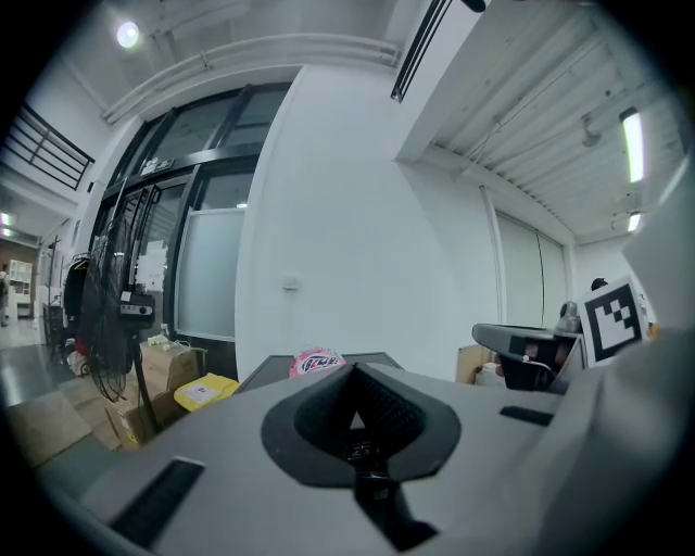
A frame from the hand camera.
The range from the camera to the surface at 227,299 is 48.2 in.
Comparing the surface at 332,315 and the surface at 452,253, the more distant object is the surface at 452,253.
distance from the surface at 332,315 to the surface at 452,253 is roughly 43.3 in
